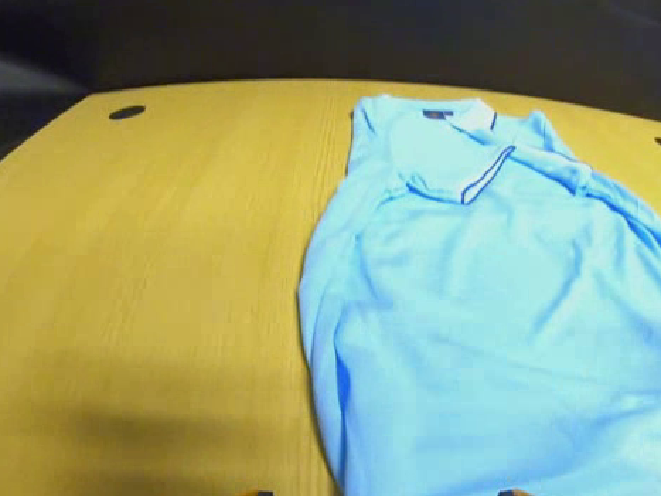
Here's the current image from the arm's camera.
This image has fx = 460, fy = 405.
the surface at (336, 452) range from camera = 19.6 centimetres
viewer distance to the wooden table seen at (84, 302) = 28.3 centimetres
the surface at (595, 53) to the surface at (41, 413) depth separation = 38.7 centimetres
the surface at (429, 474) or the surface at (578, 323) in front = the surface at (429, 474)
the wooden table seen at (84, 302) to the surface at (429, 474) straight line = 25.1 centimetres
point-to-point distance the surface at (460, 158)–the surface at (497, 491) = 36.8 centimetres
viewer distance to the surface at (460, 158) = 45.2 centimetres
